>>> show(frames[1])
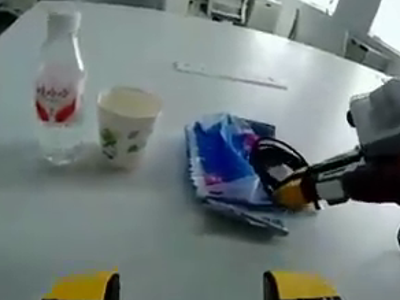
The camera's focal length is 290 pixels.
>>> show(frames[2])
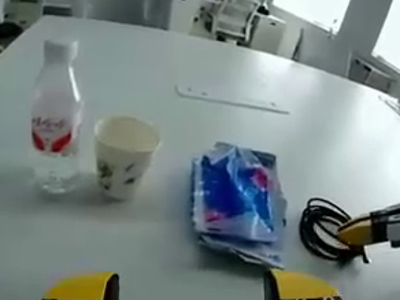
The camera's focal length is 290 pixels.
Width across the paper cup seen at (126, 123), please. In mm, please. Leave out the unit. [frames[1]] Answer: 59
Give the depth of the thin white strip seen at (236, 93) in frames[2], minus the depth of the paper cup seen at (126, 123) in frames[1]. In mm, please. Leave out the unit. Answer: 413
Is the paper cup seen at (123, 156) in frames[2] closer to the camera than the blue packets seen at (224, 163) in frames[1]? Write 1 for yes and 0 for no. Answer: 1
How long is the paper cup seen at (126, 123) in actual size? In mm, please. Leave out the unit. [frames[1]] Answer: 89
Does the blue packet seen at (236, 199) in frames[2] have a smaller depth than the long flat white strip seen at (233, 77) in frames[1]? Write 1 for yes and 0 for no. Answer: 1
